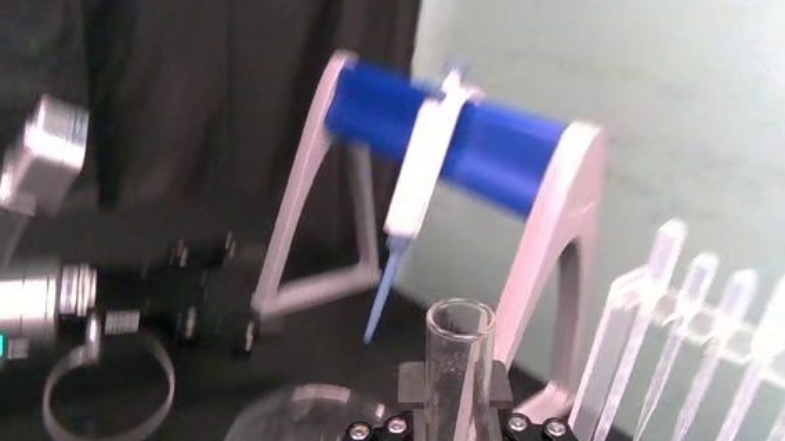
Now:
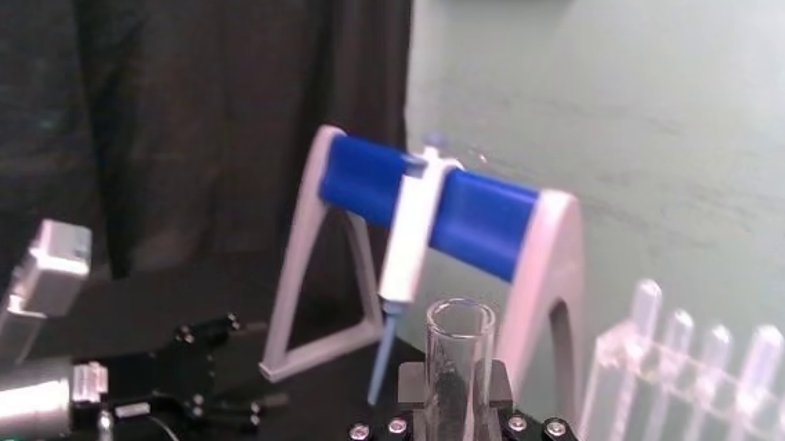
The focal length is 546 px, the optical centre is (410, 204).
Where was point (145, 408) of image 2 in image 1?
[136, 318]
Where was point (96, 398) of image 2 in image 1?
[84, 303]
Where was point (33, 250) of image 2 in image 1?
[26, 133]
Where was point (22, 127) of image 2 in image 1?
[13, 34]
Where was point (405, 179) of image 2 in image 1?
[423, 106]
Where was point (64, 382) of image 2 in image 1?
[52, 281]
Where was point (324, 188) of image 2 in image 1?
[332, 117]
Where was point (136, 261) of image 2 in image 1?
[125, 191]
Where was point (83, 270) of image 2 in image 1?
[78, 160]
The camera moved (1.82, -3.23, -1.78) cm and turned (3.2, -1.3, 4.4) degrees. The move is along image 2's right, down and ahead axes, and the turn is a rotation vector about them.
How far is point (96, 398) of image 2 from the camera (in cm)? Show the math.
Same point in image 1: (84, 303)
Lens distortion: small
Without the rotation = (84, 303) rotated by (-3.2, 1.3, -4.4) degrees = (106, 358)
Disparity in y = 358 - 398 = -40 px
Pixels from centre = 358 - 204 = 154 px
Depth = (focal length * move down - pixels from centre * move ahead) / disparity = (546 * (-3.23) - 154 * (-1.78)) / (-40) = (-1763.58 - (-274.12)) / (-40) = -1489.46 / (-40) = 37.2 cm
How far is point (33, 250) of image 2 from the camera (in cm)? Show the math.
Same point in image 1: (26, 133)
Lens distortion: small
Without the rotation = (26, 133) rotated by (-3.2, 1.3, -4.4) degrees = (43, 193)
Disparity in y = 193 - 250 = -57 px
Pixels from centre = 193 - 204 = -11 px
Depth = (focal length * move down - pixels from centre * move ahead) / disparity = (546 * (-3.23) - (-11) * (-1.78)) / (-57) = (-1763.58 - 19.58) / (-57) = -1783.16 / (-57) = 31.3 cm
